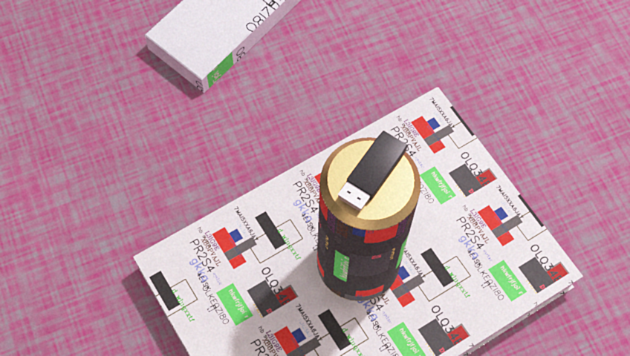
- At what distance from the camera does the plug at (372,170) appear in mm? Tell me briefly.
- Maybe 504 millimeters.
- What's the depth of the can at (368,232) in this frame in mm? Tell me briefly.
- The can at (368,232) sits about 508 millimeters away.
- If I'm looking through this camera, how far away is the spot at pixel (176,275) in mm? Tell me briefly.
- Looks like 629 millimeters.
- Is it the case that the book at (435,294) lies farther from the camera than the spot at pixel (411,173)? Answer yes or no.
- Yes
- Could you estimate how far the spot at pixel (507,208) is from the camera in mm? Tell me briefly.
- The camera is 650 millimeters from the spot at pixel (507,208).
